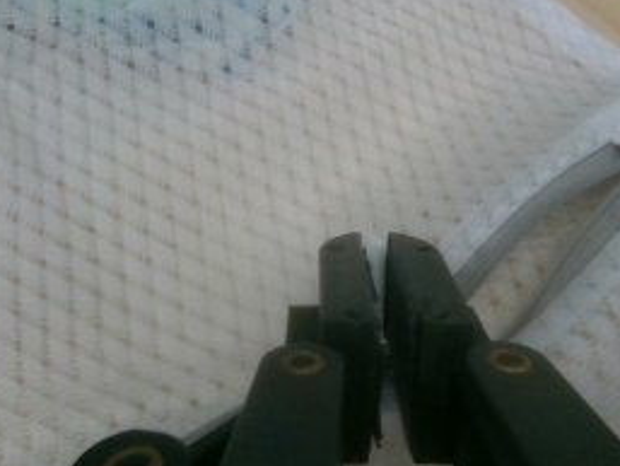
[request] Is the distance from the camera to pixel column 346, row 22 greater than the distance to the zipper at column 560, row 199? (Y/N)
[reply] Y
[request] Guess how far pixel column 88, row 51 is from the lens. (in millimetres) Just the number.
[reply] 150
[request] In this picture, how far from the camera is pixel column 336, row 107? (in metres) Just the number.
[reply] 0.142
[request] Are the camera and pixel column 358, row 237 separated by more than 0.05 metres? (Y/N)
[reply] Y
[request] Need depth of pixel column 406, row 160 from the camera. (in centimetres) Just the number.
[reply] 13.8
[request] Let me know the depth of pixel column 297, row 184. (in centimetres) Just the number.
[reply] 13.8
